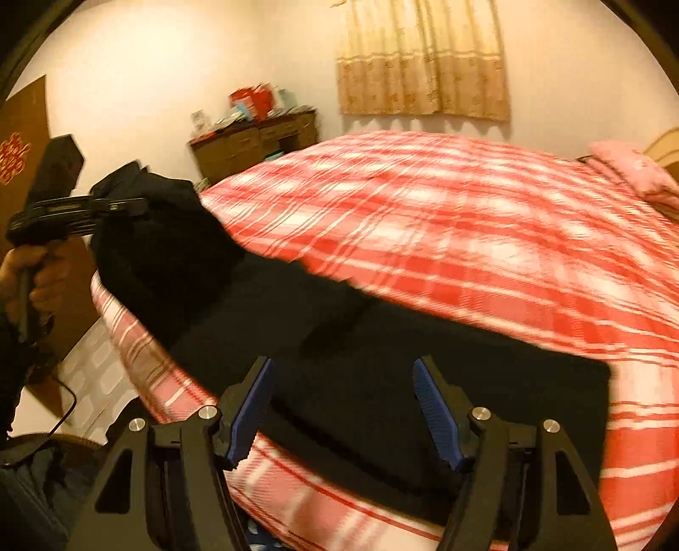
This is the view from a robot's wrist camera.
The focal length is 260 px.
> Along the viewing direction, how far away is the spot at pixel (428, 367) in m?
0.10 metres
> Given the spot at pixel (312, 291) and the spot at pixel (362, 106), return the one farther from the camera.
the spot at pixel (362, 106)
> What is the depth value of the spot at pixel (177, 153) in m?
1.57 metres
